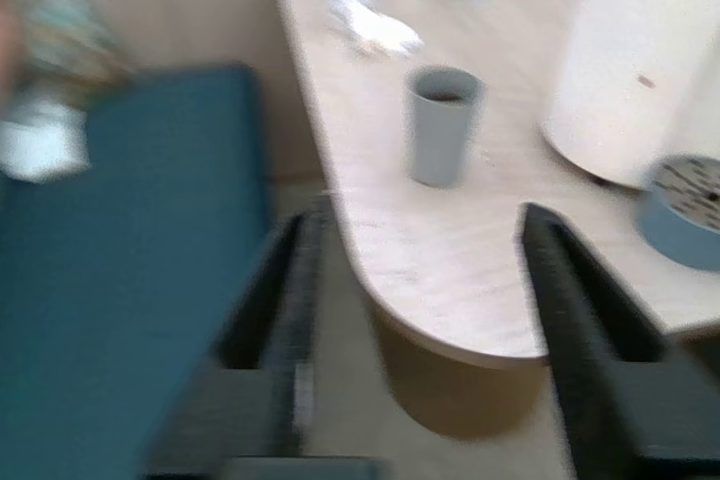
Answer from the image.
Question: Where in the image can you see the cup?
Answer: column 442, row 128

